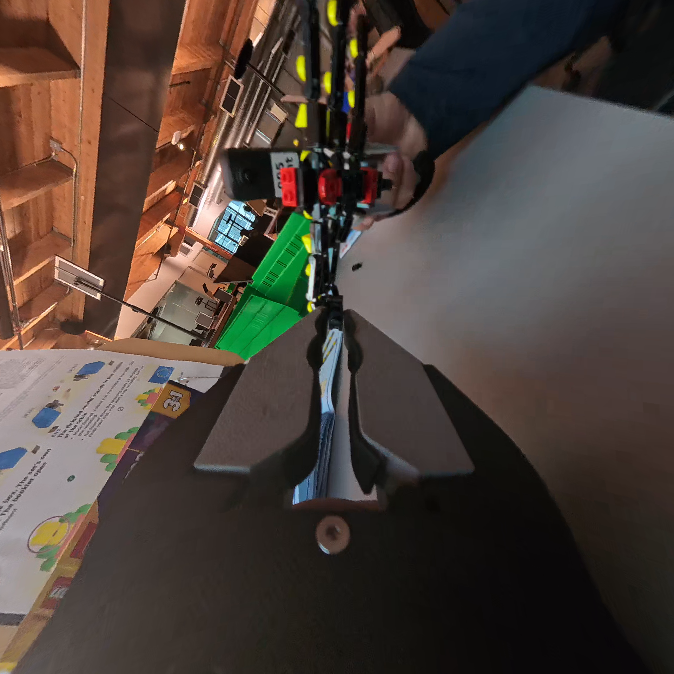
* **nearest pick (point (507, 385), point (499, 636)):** Point (499, 636).
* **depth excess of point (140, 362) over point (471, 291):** 235 mm.
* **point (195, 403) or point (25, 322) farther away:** Point (25, 322).
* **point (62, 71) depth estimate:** 2816 mm.
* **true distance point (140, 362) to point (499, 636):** 501 mm.
